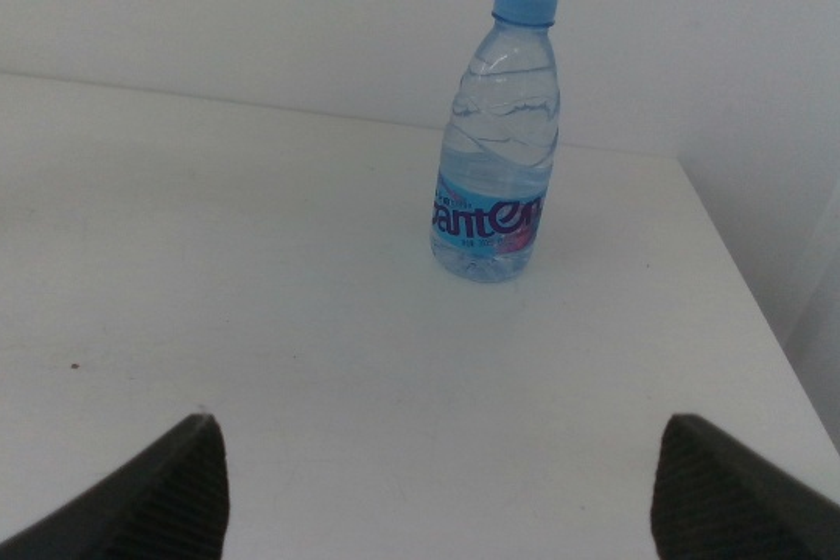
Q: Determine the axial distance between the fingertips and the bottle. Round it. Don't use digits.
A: twenty-nine centimetres
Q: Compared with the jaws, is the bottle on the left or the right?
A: right
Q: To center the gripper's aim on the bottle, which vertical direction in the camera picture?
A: up
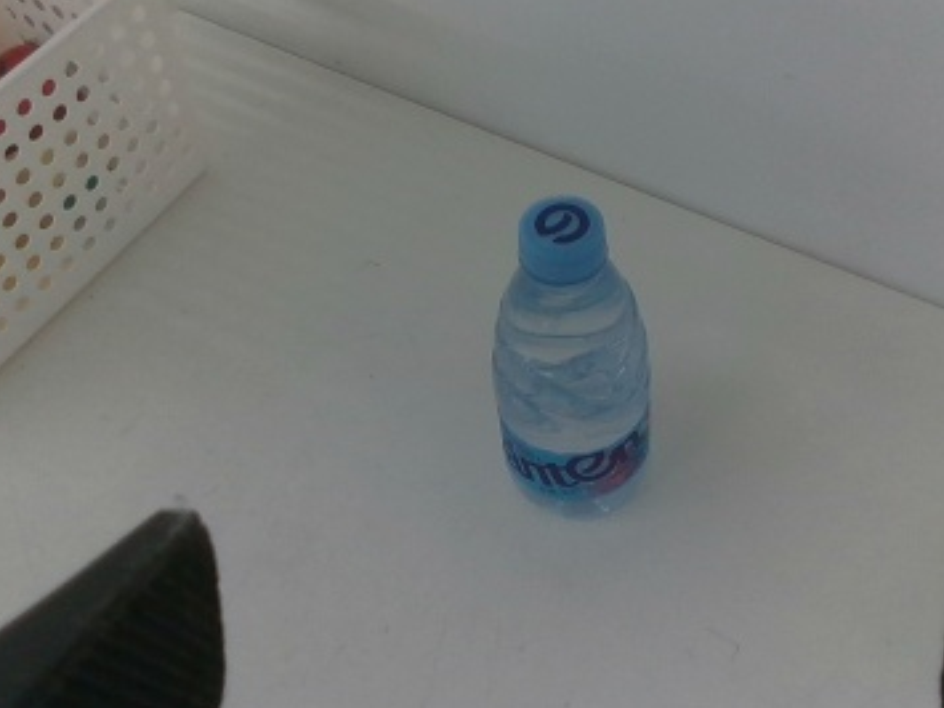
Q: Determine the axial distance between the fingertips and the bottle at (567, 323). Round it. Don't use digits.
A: thirty-two centimetres
